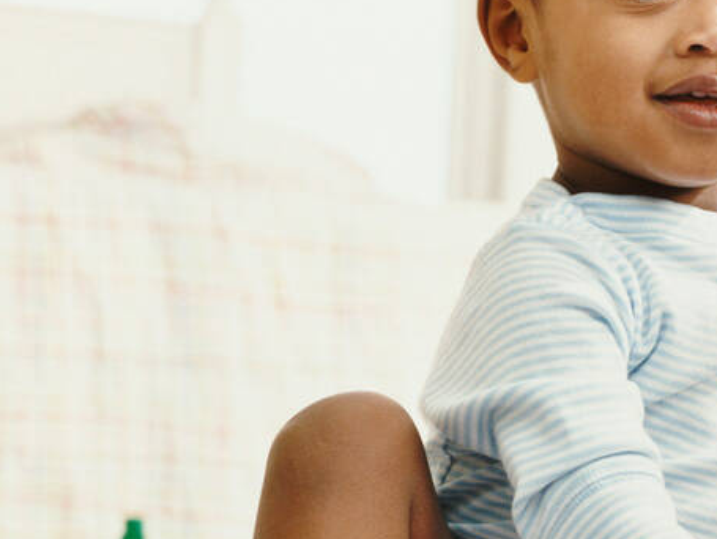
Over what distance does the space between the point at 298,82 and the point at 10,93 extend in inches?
24.2

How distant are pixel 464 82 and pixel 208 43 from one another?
0.58 metres

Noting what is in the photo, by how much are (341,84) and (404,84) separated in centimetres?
14

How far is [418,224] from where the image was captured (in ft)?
7.50

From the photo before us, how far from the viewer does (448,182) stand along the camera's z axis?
396 centimetres

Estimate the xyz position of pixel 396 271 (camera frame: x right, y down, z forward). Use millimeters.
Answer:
(46, 3, 2232)

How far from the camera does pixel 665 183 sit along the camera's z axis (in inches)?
33.8

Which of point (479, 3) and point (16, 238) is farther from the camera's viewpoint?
point (16, 238)

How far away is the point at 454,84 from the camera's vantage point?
13.0 feet

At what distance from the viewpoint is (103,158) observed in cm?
245

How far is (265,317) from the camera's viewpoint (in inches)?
85.4

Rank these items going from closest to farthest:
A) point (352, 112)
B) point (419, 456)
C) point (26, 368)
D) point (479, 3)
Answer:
point (419, 456), point (479, 3), point (26, 368), point (352, 112)

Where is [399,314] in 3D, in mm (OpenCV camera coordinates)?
(49, 54, 2221)

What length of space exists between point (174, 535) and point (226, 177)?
582mm

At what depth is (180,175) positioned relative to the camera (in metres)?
2.46

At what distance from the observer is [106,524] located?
205 centimetres

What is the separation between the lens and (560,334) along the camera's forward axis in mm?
763

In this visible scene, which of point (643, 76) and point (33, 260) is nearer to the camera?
point (643, 76)

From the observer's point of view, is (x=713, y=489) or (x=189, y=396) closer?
(x=713, y=489)

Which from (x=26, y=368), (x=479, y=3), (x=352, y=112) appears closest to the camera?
(x=479, y=3)

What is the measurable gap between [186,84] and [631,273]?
9.74 ft

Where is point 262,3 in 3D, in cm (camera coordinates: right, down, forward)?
(-20, -55, 389)

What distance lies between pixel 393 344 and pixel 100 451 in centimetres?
37
